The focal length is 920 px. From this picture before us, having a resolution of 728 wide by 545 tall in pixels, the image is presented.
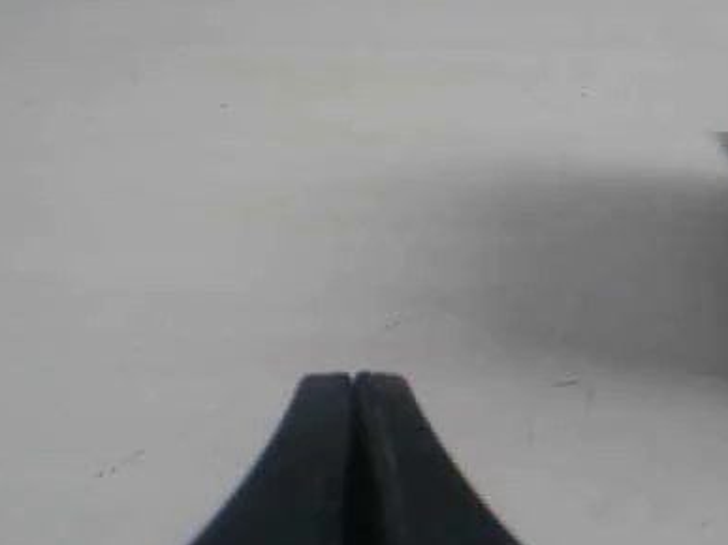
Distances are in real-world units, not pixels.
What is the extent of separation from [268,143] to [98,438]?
0.201 metres

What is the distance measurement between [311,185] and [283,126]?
0.060m

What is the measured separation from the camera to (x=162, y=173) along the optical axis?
1.521 ft

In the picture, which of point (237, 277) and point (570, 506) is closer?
point (570, 506)

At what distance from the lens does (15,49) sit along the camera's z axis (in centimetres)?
57.3

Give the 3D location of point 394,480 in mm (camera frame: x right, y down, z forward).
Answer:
(3, 20, 90)

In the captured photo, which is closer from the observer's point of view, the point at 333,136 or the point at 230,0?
the point at 333,136

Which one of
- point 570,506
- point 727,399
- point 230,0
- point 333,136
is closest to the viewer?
point 570,506

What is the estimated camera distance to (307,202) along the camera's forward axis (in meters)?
0.442

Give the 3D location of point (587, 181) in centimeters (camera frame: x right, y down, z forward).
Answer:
(10.9, -4.5, 45.2)

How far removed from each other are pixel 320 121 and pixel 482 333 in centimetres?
18.1

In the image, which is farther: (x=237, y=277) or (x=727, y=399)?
(x=237, y=277)

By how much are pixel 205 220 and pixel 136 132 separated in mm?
95

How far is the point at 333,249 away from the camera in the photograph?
0.414 meters

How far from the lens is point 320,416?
0.103m

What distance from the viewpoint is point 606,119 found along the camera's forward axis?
0.497 m

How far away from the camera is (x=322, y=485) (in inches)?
3.51

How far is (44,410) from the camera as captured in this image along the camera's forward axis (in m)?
0.344

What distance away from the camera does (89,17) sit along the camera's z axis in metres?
0.608

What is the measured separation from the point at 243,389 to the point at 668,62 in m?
0.342

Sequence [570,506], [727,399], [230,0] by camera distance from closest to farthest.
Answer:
[570,506] → [727,399] → [230,0]

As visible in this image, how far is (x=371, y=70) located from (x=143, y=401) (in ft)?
0.898

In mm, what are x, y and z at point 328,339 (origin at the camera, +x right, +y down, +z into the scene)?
(-14, 26, 370)
